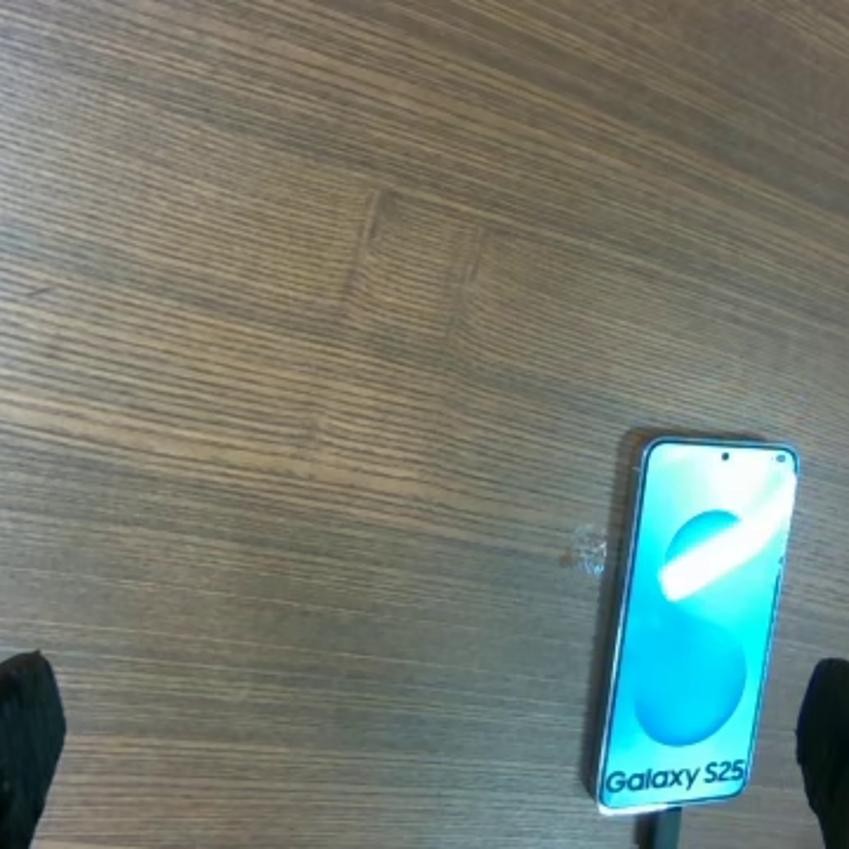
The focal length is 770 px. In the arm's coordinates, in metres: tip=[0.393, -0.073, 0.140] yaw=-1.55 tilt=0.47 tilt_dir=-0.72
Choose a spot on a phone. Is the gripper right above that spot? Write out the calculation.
Phone: pixel (715, 486)
Going straight down, the gripper lands at: (279, 480)
Error right in the picture ≈ 0.159 m
Error up in the picture ≈ -0.009 m
Picture right, in the arm's axes = (cos(yaw), sin(yaw)) = (cos(-1.55), sin(-1.55)) = (0.021, -1.000)
Picture up, in the arm's axes = (-sin(yaw), cos(yaw)) = (1.000, 0.021)
Move = error right * picture right + error up * picture up = 0.159 * (0.021, -1.000) + (-0.009) * (1.000, 0.021) = (-0.006, -0.159) m
New position = tip + move = (0.393, -0.073) + (-0.006, -0.159) = (0.387, -0.232) m
Distance to move = sqrt((-0.006)^2 + (-0.159)^2) = 0.159 m
Lined up (within 0.02 m)? 0.159 >= 0.02, so no
